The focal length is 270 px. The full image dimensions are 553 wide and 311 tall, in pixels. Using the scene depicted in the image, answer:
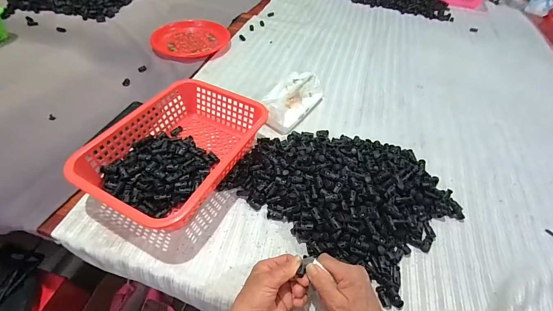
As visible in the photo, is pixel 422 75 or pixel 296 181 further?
pixel 422 75

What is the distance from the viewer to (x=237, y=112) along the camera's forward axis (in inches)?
22.00

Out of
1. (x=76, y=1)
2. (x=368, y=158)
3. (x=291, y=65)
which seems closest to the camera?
(x=368, y=158)

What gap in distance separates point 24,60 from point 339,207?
81.1 cm

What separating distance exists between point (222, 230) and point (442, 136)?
0.511 metres

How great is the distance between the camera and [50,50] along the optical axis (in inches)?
27.88

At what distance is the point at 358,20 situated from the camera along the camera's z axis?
990mm

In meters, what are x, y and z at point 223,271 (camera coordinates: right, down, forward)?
(-0.078, 0.169, 0.401)

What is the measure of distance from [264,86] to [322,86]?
15.1cm

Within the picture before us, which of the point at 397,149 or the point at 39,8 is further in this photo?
the point at 39,8

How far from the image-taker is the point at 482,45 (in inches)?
34.27

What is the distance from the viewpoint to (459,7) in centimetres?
110.3

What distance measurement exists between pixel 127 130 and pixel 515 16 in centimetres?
141.5

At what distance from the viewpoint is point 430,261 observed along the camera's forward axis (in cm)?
43.0

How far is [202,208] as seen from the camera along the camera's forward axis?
0.465m

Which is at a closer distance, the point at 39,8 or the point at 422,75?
the point at 422,75

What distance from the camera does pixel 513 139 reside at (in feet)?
1.980

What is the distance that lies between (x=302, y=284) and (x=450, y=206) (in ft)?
1.012

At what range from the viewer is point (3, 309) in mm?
513

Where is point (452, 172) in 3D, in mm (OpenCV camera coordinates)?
(352, 33, 548)

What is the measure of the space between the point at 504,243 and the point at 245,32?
0.833 meters

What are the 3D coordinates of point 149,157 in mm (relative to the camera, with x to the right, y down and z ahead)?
(-222, 4, 481)

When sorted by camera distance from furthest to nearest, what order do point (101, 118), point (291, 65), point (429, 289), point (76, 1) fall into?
point (76, 1) > point (291, 65) > point (101, 118) > point (429, 289)
